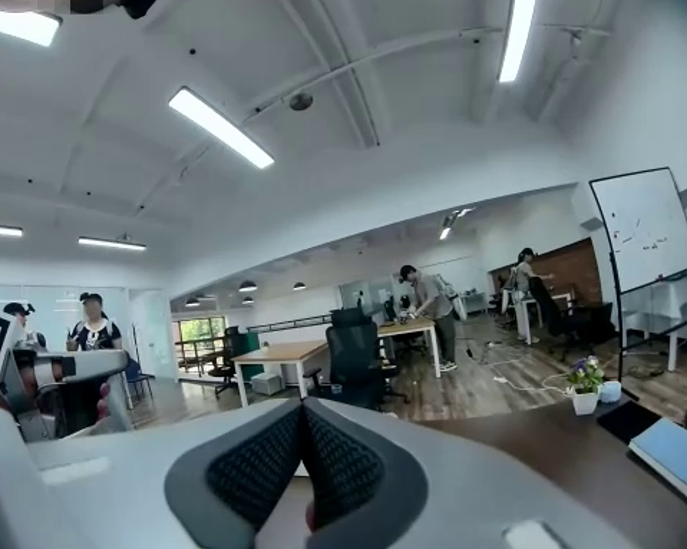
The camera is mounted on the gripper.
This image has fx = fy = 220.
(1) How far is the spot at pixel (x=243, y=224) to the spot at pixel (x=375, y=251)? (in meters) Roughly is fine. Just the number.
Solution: 3.07
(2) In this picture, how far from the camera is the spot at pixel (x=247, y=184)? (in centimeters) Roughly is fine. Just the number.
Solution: 368
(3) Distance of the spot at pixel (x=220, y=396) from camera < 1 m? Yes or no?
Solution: No
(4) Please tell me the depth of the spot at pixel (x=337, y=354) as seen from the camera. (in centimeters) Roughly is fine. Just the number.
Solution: 198
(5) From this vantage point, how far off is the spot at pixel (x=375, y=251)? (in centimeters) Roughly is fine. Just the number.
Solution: 530
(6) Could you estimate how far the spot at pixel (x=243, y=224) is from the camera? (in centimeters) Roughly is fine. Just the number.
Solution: 374
